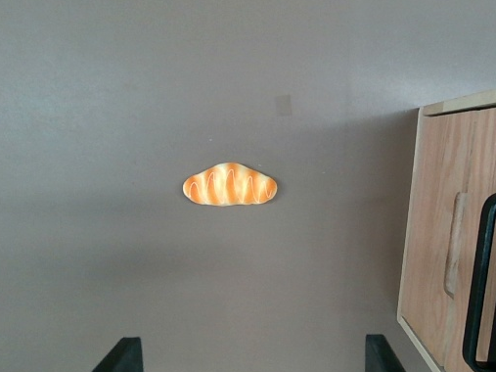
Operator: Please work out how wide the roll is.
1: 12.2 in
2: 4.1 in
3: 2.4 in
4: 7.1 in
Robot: 3
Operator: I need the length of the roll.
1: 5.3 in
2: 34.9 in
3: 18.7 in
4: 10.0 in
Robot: 1
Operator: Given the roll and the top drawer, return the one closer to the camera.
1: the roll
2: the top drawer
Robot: 2
